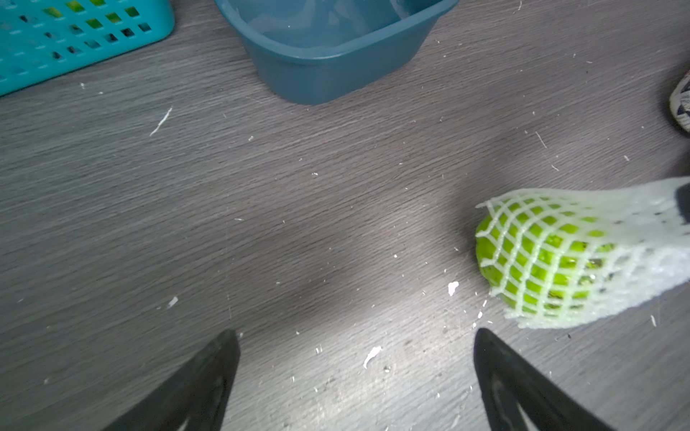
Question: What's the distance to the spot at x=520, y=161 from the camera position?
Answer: 21.0 cm

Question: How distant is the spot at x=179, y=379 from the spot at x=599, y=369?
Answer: 28.1 cm

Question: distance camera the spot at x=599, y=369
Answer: 18.8 cm

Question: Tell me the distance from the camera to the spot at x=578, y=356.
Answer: 18.7 cm

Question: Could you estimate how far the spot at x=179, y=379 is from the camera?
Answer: 6.8 cm

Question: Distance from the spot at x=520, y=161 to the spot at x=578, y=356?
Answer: 15.2 cm

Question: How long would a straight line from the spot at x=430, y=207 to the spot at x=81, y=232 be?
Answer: 23.6 cm

